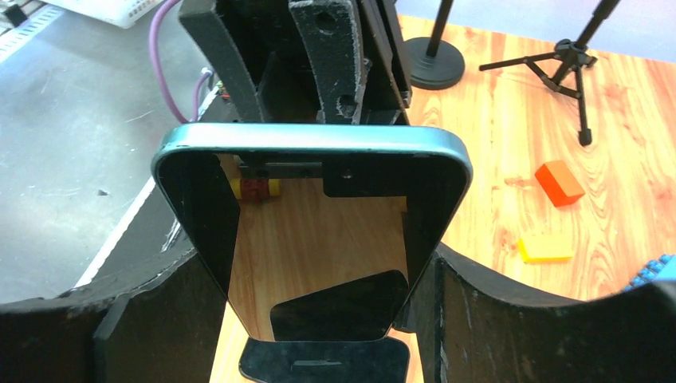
Tell me how wide the yellow block at pixel (540, 247) is. Tell me briefly.
Around 0.028 m across.
Tell me the actual length of the orange-red block at pixel (564, 191). Tell me briefly.
Somewhere around 0.054 m.
Give the 3D distance separating the orange-red block at pixel (564, 191) and the phone at pixel (316, 253). Tell me briefly.
Approximately 0.397 m.
Could you figure out which of the phone and the yellow block at pixel (540, 247) is farther away? Tell me briefly.
Farther: the yellow block
Looking at this picture, how long is the yellow block at pixel (540, 247)? Tell me briefly.
It's 0.056 m long.
